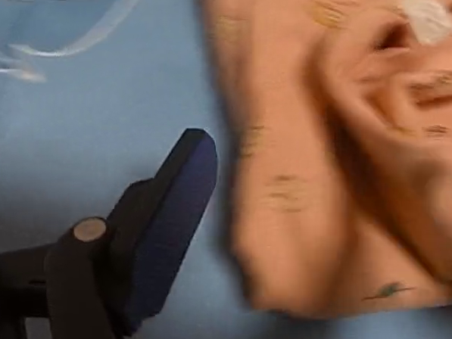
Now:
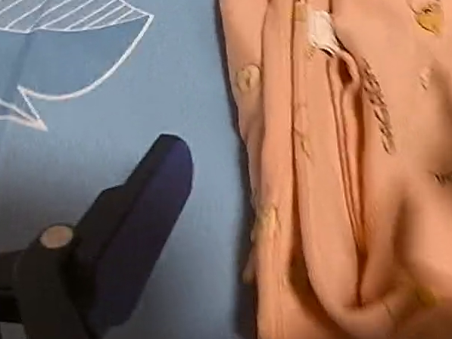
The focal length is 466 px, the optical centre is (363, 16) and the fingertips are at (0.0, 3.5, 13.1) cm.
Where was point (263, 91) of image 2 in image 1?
[235, 49]
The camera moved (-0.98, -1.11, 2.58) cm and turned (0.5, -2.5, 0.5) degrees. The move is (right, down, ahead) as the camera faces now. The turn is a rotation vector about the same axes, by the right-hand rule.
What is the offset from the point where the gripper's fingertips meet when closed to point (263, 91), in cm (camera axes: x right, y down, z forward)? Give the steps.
In image 1: (235, 49)
Lens distortion: small
Without the rotation = (235, 49) rotated by (-0.5, 2.5, -0.5) degrees = (257, 54)
Shift in y = 54 - 91 = -37 px
Pixels from centre = 54 - 16 = 38 px
Depth = (focal length * move down - pixels from centre * move ahead) / shift = (466 * (-1.11) - 38 * 2.58) / (-37) = (-517.26 - 98.04) / (-37) = -615.3 / (-37) = 16.6 cm
Right of the camera = (x - centre x) * depth / focal length = (263 - 363) * 16.6 / 466 = -3.6 cm
Down from the camera = (y - centre y) * depth / focal length = (91 - 16) * 16.6 / 466 = 2.7 cm
Offset = (right, down, depth) - fingertips = (-3.6, 2.7, 16.6) - (0.0, 3.5, 13.1) = (-3.6, -0.8, 3.5) cm
Would closing now pinch that exact spot? no
